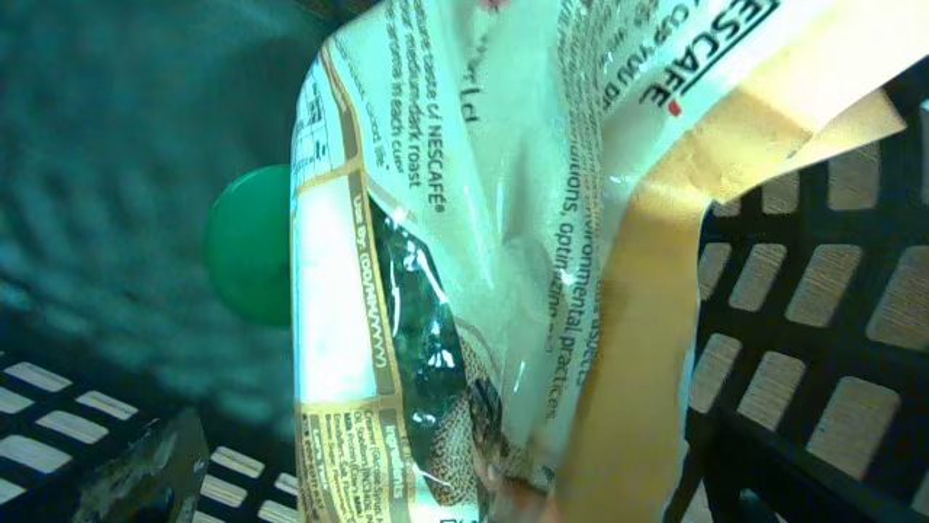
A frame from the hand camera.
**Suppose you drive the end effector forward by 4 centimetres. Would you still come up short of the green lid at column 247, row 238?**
yes

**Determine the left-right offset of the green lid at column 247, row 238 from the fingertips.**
For the green lid at column 247, row 238: 8.2 centimetres left.

